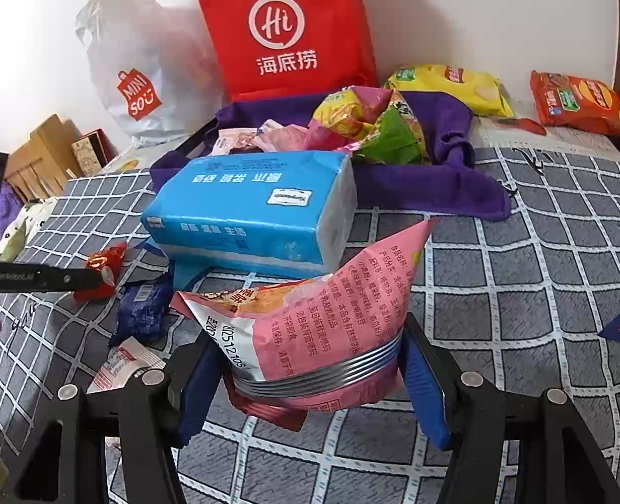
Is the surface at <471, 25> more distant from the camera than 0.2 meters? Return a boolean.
True
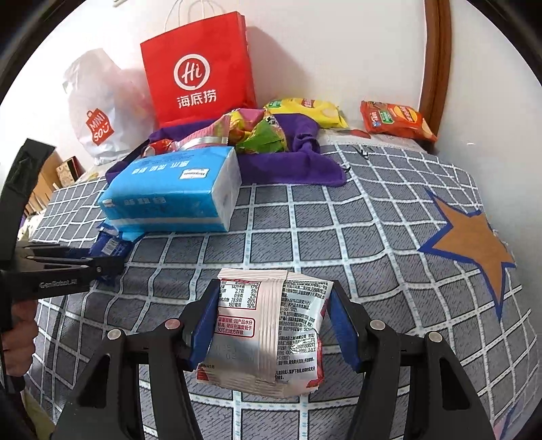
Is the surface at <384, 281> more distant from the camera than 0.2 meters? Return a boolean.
False
